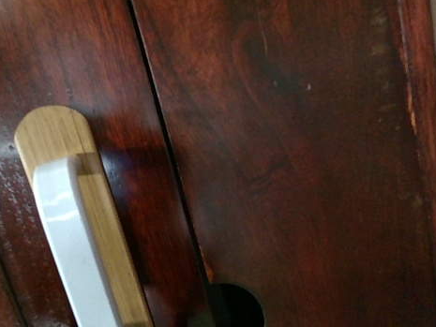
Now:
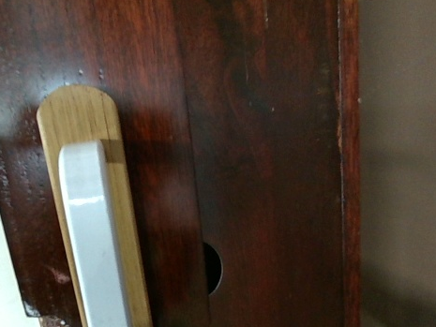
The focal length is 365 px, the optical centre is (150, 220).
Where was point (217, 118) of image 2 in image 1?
[230, 111]
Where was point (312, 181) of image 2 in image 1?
[378, 180]
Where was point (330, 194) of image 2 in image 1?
[406, 194]
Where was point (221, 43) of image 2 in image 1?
[222, 4]
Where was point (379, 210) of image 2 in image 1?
out of view
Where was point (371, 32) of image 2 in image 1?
out of view
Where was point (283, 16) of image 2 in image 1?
out of view
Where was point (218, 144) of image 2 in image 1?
[236, 148]
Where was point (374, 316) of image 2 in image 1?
out of view
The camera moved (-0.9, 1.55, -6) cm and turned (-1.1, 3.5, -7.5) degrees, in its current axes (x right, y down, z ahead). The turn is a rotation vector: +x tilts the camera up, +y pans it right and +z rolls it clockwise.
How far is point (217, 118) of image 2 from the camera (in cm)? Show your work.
Same point in image 1: (230, 111)
Lens distortion: small
Corrected for the turn = (230, 111) rotated by (1.1, -3.5, 7.5) degrees = (221, 115)
Disparity in x = 221 - 217 = 4 px, too small to triangulate
Depth by eye ≈ 20.5 cm
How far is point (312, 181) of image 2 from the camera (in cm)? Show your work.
Same point in image 1: (378, 180)
Lens distortion: small
Corrected for the turn = (378, 180) rotated by (1.1, -3.5, 7.5) degrees = (352, 202)
Disparity in x = 352 - 312 = 40 px
Pixels from centre = 352 - 150 = 202 px
Depth = (focal length * move right - pixels from centre * move ahead) / disparity = (365 * (-0.9) - 202 * (-6)) / 40 = (-328.5 - (-1212)) / 40 = 883.5 / 40 = 22.1 cm
